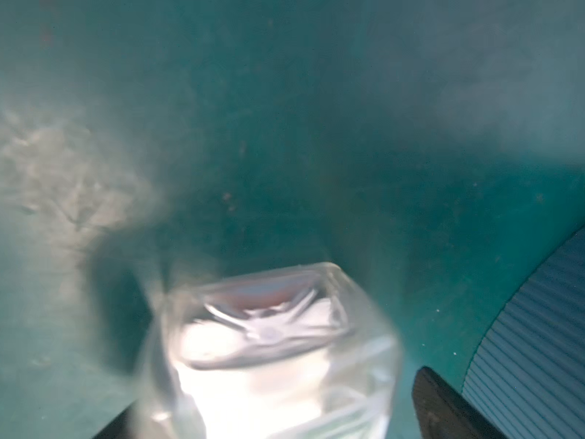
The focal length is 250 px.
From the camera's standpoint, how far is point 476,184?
0.10 meters

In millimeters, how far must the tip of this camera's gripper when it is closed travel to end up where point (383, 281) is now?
54

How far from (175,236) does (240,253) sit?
2.0 cm

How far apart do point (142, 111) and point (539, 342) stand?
0.18 m

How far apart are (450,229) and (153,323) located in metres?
0.12

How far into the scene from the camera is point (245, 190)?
75 mm

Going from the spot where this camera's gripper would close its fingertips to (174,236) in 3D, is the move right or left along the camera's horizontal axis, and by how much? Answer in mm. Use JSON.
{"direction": "left", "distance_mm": 34}

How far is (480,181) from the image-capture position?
9.8cm

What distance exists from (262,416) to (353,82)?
10.5 centimetres

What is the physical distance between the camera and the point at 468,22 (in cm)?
7.7

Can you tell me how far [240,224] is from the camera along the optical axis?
7.8 cm

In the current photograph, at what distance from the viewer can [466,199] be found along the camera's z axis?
0.327 ft

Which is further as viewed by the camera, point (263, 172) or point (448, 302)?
point (448, 302)

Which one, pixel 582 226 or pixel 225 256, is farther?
pixel 582 226

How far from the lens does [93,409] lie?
86 mm

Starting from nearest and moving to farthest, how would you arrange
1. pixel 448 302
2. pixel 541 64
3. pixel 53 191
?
pixel 53 191, pixel 541 64, pixel 448 302

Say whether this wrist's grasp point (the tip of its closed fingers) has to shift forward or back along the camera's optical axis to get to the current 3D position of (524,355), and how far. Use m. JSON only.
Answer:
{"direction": "forward", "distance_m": 0.028}

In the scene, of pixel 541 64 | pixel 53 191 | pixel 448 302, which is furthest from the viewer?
pixel 448 302

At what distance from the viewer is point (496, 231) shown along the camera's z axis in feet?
0.36

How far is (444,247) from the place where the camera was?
106 mm

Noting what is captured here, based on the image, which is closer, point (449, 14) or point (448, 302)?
point (449, 14)

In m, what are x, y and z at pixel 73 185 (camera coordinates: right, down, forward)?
(-0.055, -0.008, 0.063)

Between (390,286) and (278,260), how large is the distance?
53mm

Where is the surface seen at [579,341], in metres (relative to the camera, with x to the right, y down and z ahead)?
(0.127, 0.050, 0.104)

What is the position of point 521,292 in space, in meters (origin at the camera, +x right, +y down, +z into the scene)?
(0.123, 0.037, 0.130)

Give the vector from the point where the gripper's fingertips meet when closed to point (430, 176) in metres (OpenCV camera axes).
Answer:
(0.052, -0.073, 0.002)

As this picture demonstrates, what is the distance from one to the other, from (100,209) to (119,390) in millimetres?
66
